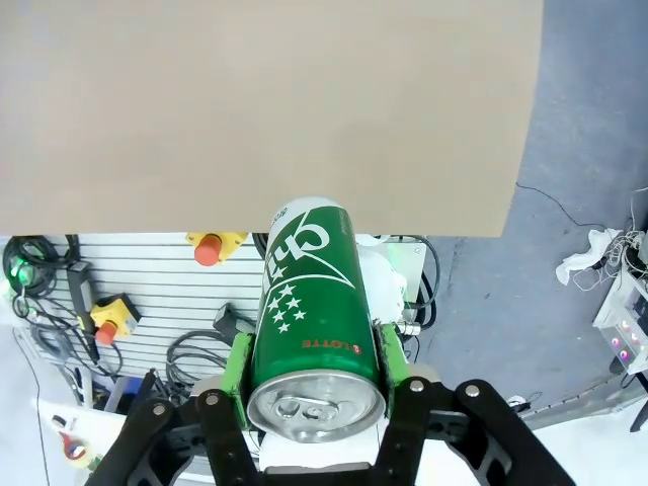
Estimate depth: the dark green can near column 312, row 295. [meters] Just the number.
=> 0.135
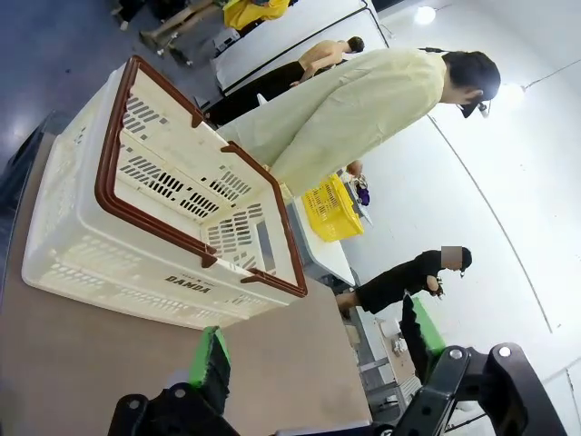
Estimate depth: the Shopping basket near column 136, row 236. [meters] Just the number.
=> 0.299
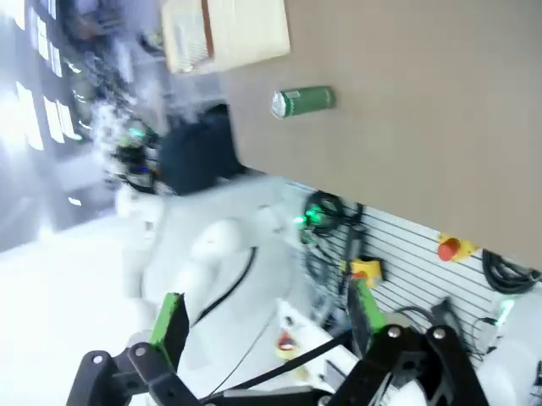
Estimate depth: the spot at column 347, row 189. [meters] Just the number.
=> 0.662
